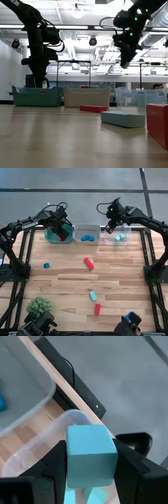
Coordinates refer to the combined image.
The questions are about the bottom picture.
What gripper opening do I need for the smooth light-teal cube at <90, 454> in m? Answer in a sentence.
I'd say 0.028 m.
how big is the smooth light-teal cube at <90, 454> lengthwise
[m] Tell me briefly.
Best guess, 0.040 m.
